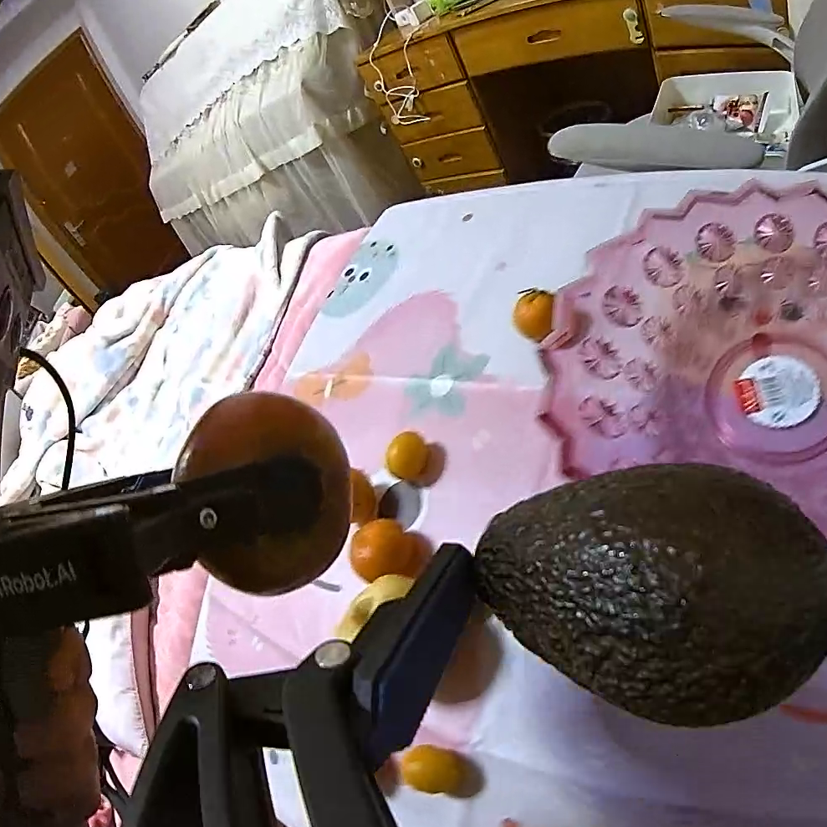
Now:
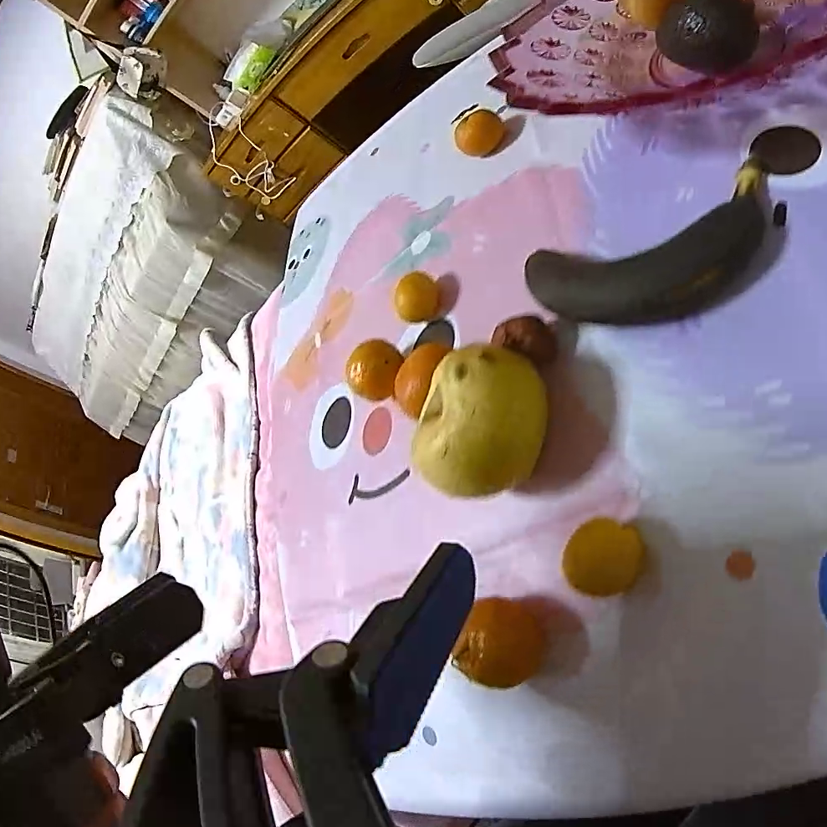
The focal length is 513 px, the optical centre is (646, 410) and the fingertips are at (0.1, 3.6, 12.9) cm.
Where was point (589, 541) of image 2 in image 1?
[427, 757]
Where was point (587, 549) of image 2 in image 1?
[421, 765]
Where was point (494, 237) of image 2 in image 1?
[492, 447]
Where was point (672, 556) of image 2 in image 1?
[474, 794]
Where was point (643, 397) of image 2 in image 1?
[514, 690]
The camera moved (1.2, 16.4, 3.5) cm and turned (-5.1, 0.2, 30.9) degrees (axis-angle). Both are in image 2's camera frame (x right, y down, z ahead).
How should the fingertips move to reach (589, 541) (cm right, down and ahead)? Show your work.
Same point in image 1: (427, 757)
Lens distortion: too large to triangulate
Depth by eye ≈ 20.6 cm
Right of the camera ≈ -2.4 cm
Down from the camera ≈ 5.4 cm
From the fingertips = (right, down, depth) − fingertips = (-2.4, 5.4, 20.6) − (0.1, 3.6, 12.9) = (-2.5, 1.8, 7.7) cm
Would the fingertips close on that exact spot? no
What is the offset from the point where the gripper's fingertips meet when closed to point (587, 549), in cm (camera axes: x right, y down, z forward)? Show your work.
Same point in image 1: (421, 765)
Lens distortion: too large to triangulate
Depth by eye ≈ 20.5 cm
Right of the camera ≈ -2.4 cm
Down from the camera ≈ 5.7 cm
From the fingertips = (right, down, depth) − fingertips = (-2.4, 5.7, 20.5) − (0.1, 3.6, 12.9) = (-2.5, 2.1, 7.6) cm
Would the fingertips close on that exact spot? no
